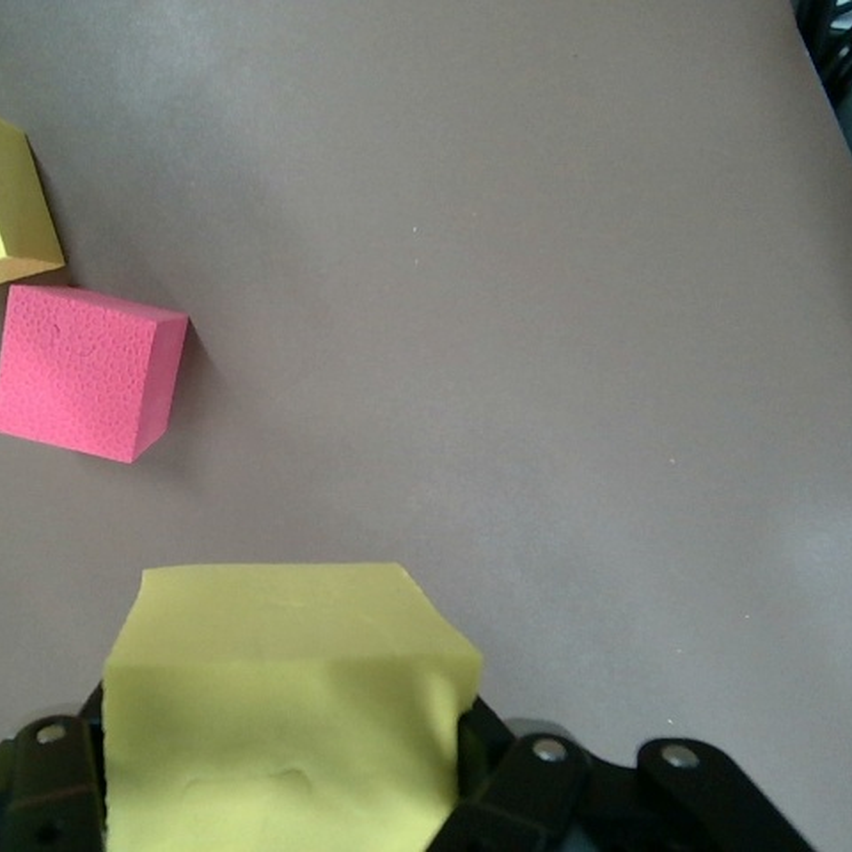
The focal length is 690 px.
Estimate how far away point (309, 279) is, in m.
0.328
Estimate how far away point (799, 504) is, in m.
0.354
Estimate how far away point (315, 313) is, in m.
0.332
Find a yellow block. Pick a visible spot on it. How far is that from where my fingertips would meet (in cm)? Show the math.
Where the fingertips would meet: pixel (289, 693), depth: about 16.4 cm
Yellow block: pixel (284, 700), depth: about 11.3 cm
Forward = object depth - fingertip depth = 11.3 - 16.4 = -5.1 cm
Right of the fingertips: about 0.3 cm
Down from the fingertips: about -1.8 cm
Straight-line distance = sqrt(forward^2 + right^2 + down^2) = sqrt((-5.1)^2 + 0.3^2 + (-1.8)^2) = 5.4 cm
